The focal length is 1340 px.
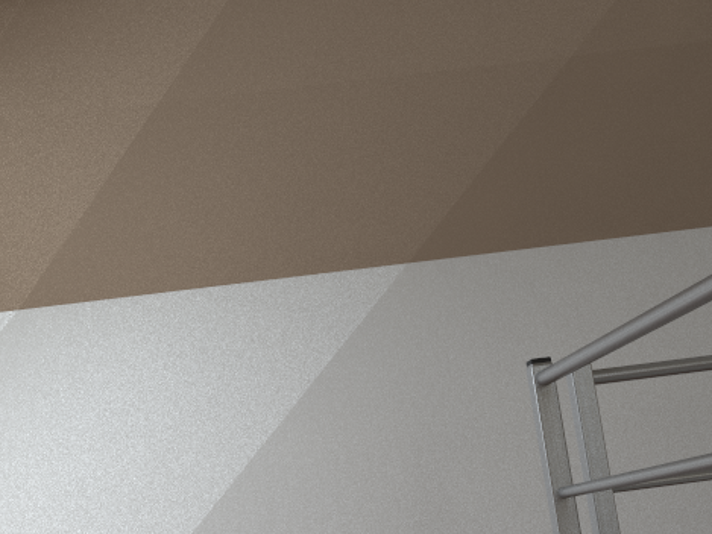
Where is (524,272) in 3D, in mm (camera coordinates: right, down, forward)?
(433, 17, 3527)

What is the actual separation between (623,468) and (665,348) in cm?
33

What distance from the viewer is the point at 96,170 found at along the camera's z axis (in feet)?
10.6

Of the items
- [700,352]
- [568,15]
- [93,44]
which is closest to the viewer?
[93,44]

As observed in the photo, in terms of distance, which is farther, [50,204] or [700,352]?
[700,352]

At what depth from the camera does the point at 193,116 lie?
10.6ft

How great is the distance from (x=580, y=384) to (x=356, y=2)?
1432mm

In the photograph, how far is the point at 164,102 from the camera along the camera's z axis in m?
3.20

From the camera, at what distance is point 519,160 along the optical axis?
3.44m

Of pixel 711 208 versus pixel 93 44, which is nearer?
pixel 93 44

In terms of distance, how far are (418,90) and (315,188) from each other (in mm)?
346

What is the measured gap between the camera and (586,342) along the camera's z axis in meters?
3.51

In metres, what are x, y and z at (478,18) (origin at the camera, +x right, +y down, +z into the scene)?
(0.29, -0.59, 3.27)

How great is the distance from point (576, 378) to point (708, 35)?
162 centimetres

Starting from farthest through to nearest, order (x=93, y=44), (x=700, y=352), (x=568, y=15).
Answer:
(x=700, y=352), (x=568, y=15), (x=93, y=44)

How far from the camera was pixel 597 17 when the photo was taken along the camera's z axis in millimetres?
3329

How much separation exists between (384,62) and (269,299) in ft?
2.16

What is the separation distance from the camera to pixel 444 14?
3.25m

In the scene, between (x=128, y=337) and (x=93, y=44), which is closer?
(x=93, y=44)

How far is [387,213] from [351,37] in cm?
46

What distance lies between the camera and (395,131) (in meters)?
3.34

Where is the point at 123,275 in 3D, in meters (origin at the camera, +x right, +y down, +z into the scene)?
(-0.59, 0.02, 3.35)

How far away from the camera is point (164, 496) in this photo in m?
3.27
